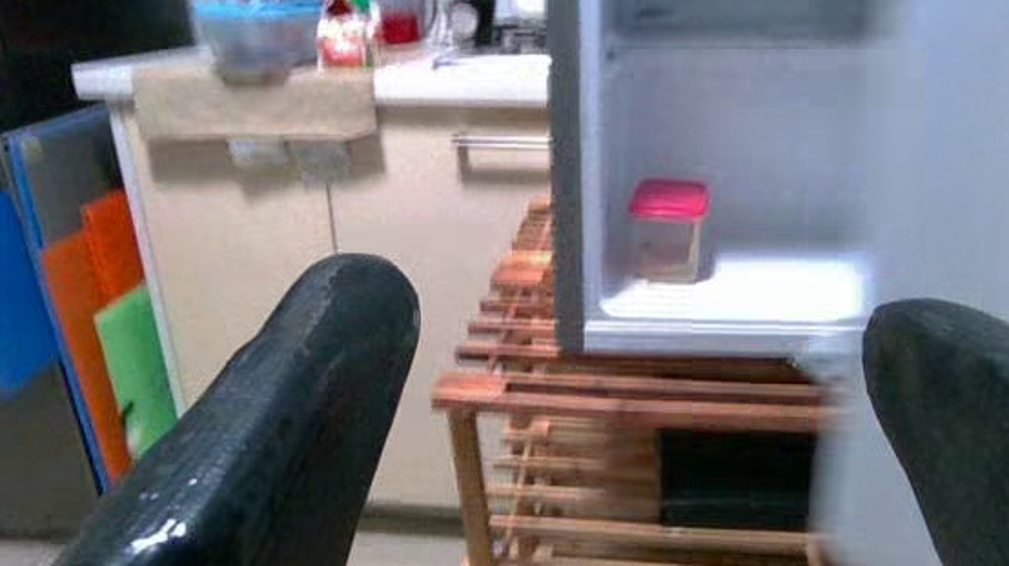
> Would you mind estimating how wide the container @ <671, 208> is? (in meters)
Maybe 0.054 m.
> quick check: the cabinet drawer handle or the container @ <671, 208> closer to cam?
Going with the container.
